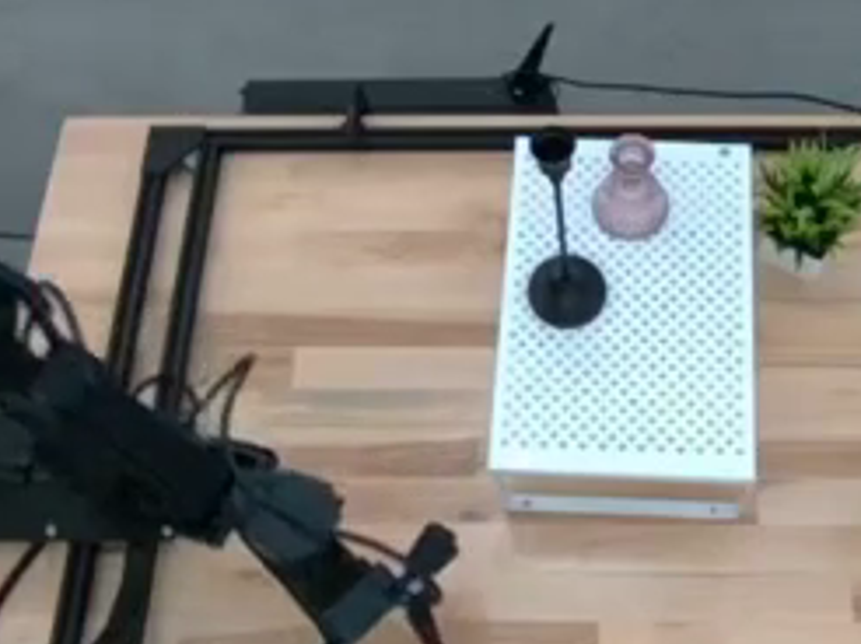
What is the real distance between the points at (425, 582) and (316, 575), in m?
0.081
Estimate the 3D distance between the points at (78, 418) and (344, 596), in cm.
21.7
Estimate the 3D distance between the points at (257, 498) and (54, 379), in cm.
15.7
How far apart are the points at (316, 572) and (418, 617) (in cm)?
8.4
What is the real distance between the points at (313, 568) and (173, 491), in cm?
11.8
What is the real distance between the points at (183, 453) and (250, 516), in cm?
8.8
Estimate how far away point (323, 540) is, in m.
0.852
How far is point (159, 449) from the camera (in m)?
0.805
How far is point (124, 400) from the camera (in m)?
0.768
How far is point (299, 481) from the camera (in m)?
0.790
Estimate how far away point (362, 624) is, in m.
0.845
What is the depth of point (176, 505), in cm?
82.7
